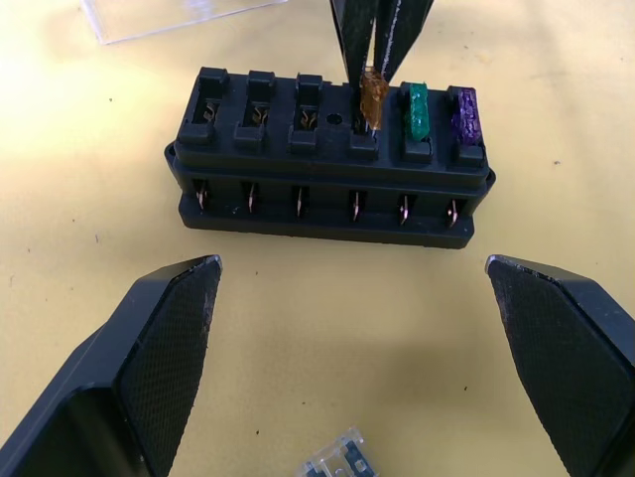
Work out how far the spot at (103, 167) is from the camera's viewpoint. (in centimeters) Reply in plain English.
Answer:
Maybe 13.5cm.
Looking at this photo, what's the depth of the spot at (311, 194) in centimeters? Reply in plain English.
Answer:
Approximately 11.7cm.
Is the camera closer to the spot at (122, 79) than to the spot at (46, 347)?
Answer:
no
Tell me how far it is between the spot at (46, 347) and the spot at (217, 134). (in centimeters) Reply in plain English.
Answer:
Around 7.4cm.
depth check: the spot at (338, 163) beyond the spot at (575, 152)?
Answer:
no
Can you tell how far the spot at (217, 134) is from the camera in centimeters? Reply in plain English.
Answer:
Maybe 11.2cm.
